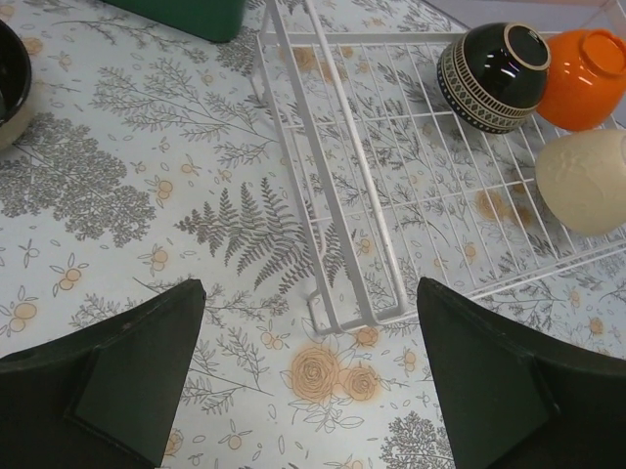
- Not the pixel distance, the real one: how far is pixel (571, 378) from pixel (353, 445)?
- Somewhere around 278 mm.
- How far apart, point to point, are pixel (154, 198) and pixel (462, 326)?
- It comes to 273 mm.
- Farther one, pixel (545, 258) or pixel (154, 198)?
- Pixel (545, 258) is further away.
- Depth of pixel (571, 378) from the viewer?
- That's 60 mm.
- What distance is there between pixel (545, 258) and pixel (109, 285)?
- Somewhere around 428 mm.
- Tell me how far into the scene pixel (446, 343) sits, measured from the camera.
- About 116 mm.
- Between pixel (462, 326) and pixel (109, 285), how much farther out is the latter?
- 178 mm more distance.
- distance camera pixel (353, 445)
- 300 mm.
